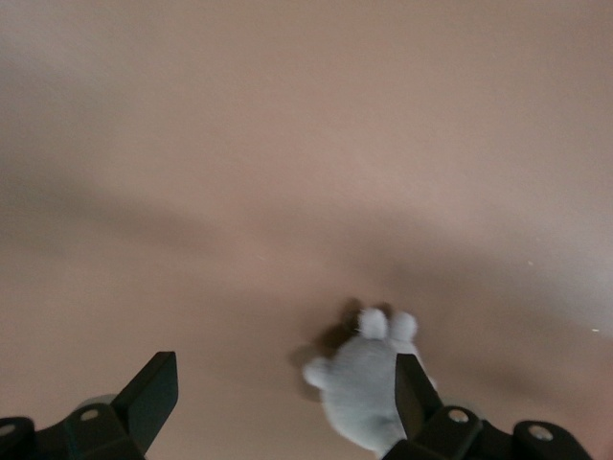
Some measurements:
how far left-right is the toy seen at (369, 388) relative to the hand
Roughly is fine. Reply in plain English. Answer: The side-to-side move that centers the gripper on the toy seen at (369, 388) is 5 cm right.
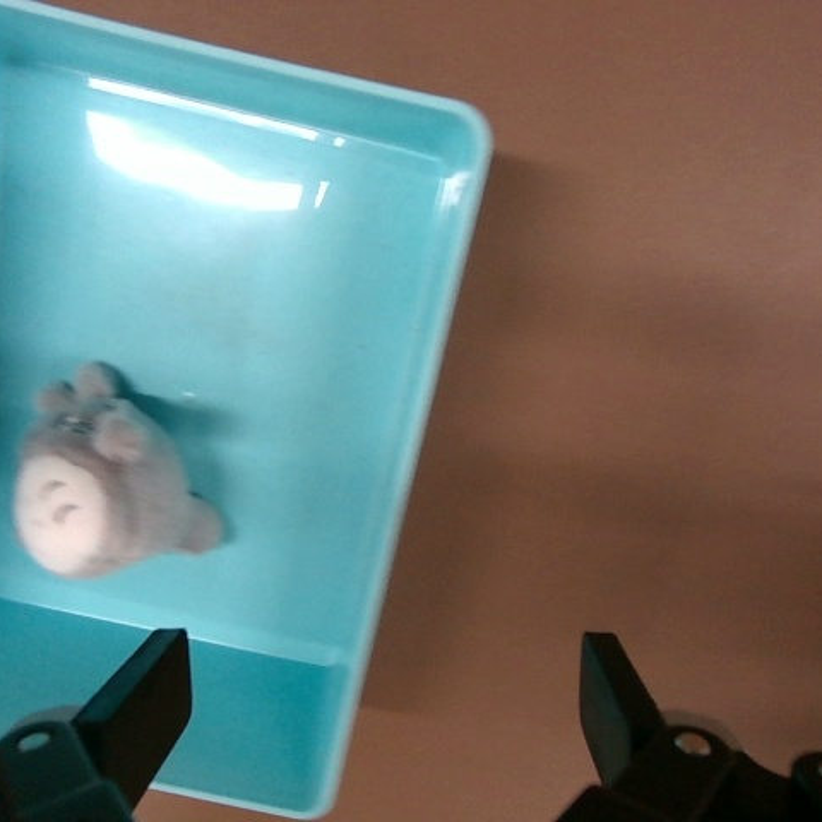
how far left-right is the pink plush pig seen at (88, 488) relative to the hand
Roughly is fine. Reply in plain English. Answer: The side-to-side move that centers the gripper on the pink plush pig seen at (88, 488) is 14 cm left.
